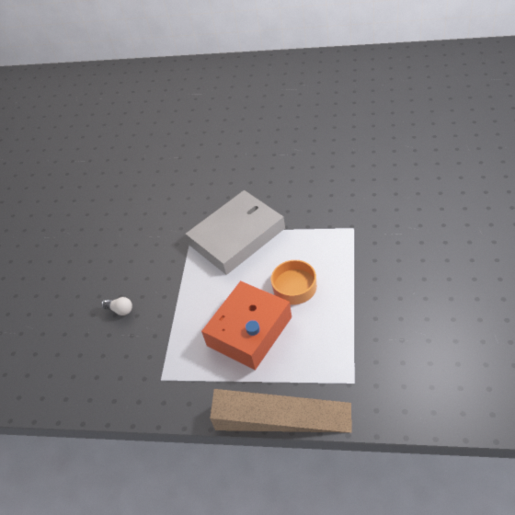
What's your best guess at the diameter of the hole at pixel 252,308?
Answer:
13 mm
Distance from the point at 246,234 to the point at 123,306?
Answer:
256 mm
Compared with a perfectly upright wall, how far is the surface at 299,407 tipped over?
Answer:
79 deg
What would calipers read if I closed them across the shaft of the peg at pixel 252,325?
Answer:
22 mm
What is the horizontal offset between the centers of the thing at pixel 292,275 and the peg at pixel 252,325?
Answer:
132 mm
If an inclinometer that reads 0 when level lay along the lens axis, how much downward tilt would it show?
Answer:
49 deg
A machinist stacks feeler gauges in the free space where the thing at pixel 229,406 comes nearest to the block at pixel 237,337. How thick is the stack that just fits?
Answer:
55 mm
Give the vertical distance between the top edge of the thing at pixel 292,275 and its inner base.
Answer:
24 mm
